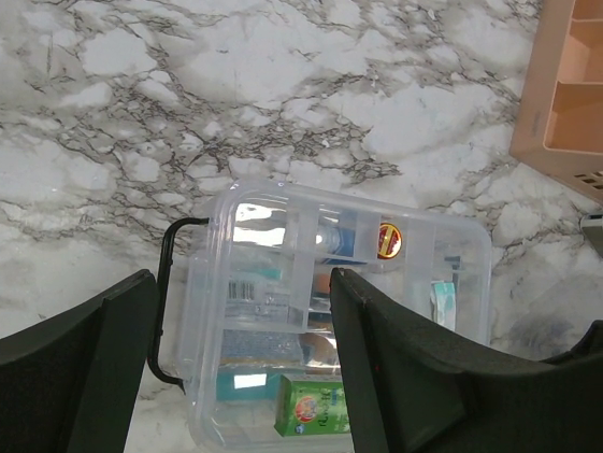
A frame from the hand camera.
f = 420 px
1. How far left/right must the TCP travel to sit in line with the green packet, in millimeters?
Estimate: 38 mm right.
